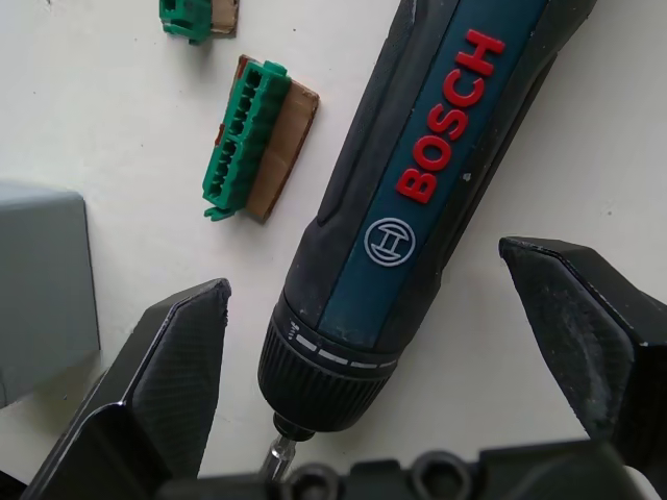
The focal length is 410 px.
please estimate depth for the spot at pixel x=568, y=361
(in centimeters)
Around 7.7 centimeters.

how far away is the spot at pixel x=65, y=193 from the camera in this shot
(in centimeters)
The depth is 15.8 centimeters.

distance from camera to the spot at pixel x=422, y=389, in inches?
I'd estimate 5.2 inches.

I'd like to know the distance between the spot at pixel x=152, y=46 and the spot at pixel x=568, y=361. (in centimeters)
Straight line: 15.7 centimeters.

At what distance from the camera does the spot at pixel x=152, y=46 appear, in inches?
5.6 inches or so.

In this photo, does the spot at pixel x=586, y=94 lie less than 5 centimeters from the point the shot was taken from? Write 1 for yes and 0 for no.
0

